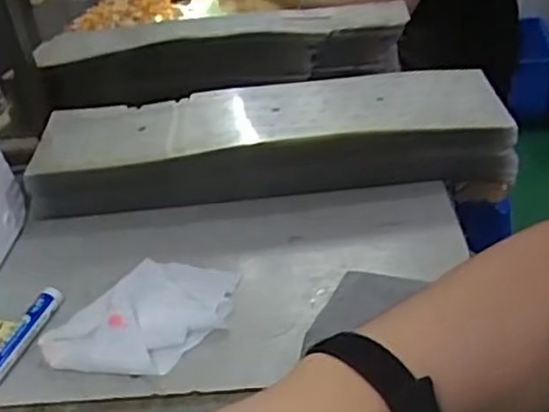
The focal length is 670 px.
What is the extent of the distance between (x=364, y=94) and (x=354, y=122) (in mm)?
63

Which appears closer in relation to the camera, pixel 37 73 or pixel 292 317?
pixel 292 317

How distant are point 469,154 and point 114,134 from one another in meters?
0.325

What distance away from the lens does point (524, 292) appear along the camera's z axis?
368 millimetres

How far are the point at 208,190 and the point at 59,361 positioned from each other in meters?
0.208

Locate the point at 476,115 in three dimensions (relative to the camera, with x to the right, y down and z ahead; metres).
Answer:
(0.177, -0.079, 0.601)

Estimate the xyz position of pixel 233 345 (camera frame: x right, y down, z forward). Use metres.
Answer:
(-0.028, 0.097, 0.463)

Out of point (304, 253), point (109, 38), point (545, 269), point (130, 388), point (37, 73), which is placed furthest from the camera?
point (109, 38)

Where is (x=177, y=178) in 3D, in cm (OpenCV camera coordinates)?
(-8.6, -2.5, 59.4)

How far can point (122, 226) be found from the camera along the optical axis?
61.0 cm

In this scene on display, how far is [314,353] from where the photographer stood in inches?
12.64

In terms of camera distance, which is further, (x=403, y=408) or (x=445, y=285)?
(x=445, y=285)

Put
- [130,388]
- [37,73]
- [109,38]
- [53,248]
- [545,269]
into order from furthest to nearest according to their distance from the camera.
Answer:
[109,38]
[37,73]
[53,248]
[130,388]
[545,269]

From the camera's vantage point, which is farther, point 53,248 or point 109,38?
point 109,38

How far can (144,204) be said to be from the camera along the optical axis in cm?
61.8

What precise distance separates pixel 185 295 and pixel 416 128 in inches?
9.50

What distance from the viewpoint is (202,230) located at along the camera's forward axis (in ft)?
1.935

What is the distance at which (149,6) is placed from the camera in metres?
1.281

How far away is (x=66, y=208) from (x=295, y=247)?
225 mm

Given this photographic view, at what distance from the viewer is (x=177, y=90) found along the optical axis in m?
0.763

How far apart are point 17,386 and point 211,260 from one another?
17.8 centimetres

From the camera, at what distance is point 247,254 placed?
0.556m

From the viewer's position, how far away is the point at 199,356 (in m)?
0.458
